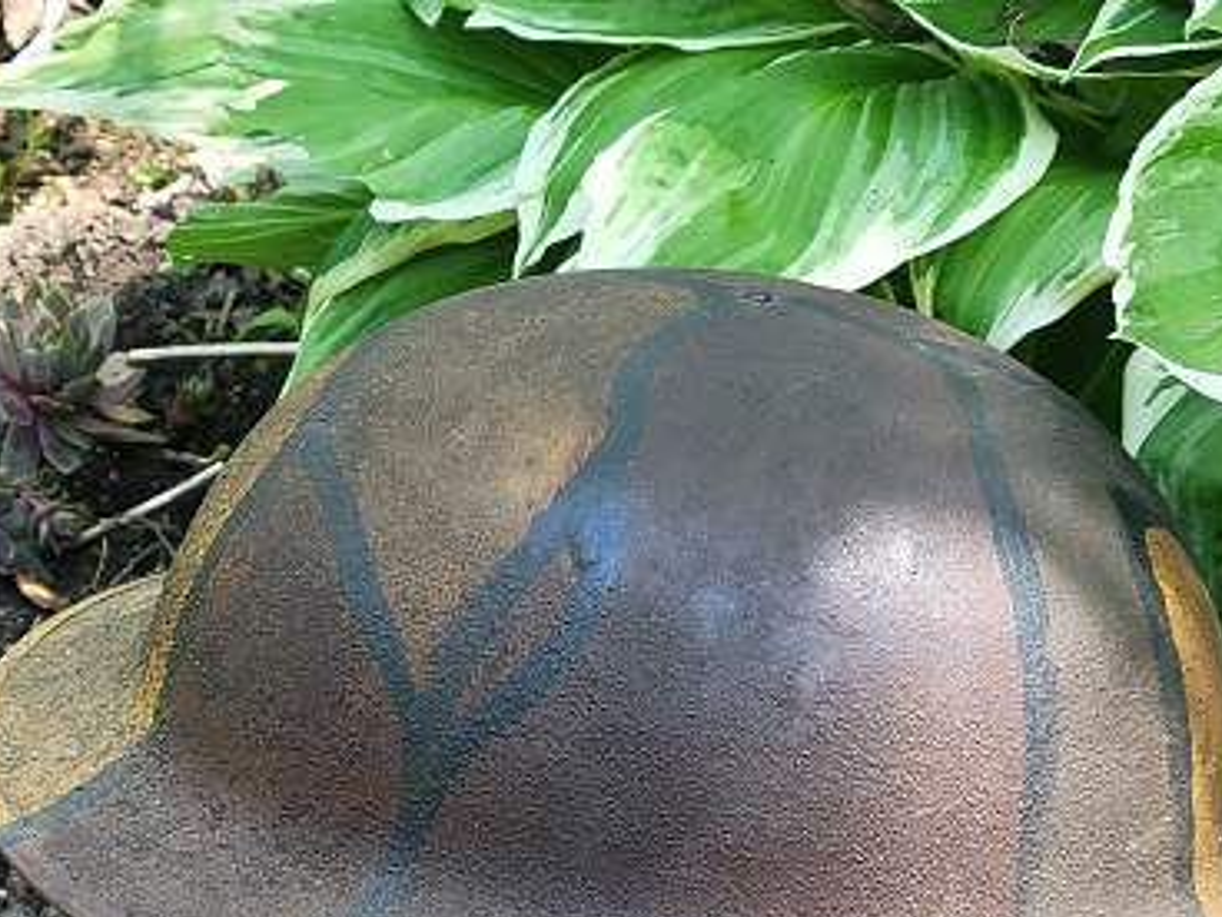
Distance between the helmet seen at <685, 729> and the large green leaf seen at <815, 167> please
25.1 centimetres.
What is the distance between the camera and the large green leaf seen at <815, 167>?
83.3 centimetres.
